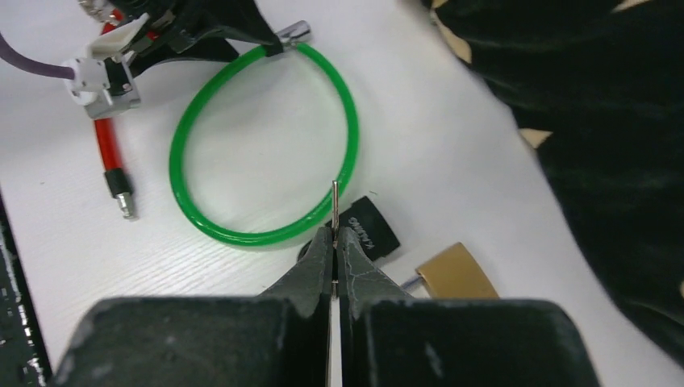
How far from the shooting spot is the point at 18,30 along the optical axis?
0.380m

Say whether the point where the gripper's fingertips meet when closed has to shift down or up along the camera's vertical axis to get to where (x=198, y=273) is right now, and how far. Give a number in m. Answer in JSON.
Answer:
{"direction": "down", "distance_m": 0.053}

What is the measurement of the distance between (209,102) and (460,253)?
297mm

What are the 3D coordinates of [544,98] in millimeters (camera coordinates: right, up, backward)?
(196, 93, -334)

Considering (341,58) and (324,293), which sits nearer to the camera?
(324,293)

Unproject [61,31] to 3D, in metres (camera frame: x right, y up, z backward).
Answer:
(-0.309, 0.181, -0.384)

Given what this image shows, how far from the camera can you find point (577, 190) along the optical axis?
333 millimetres

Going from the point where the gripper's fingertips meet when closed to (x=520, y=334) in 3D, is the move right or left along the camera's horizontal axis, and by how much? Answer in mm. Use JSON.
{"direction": "right", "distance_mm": 19}

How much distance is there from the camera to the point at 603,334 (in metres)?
0.320

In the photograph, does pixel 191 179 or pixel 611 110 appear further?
pixel 191 179

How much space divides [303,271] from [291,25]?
1.207 feet

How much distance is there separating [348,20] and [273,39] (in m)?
0.119

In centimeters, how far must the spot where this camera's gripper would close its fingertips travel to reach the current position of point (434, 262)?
19.9

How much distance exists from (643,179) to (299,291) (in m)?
0.325

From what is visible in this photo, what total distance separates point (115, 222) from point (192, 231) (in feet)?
0.230

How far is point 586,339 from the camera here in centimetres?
31.8

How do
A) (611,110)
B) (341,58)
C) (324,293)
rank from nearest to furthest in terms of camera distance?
(324,293), (611,110), (341,58)

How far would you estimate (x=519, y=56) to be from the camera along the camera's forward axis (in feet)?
1.114

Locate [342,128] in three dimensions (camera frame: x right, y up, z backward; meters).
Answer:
(0.002, 0.070, -0.372)

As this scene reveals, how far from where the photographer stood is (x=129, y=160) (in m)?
0.339

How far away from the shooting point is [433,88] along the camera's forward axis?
15.76 inches

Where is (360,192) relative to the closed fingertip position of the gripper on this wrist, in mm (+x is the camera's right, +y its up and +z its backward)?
(22, 19, -199)

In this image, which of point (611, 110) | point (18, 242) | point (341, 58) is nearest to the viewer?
point (611, 110)

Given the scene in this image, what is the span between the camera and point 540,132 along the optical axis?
35.6 cm

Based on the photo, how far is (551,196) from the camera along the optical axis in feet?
1.197

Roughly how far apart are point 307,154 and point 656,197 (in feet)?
0.985

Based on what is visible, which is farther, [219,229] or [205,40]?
[205,40]
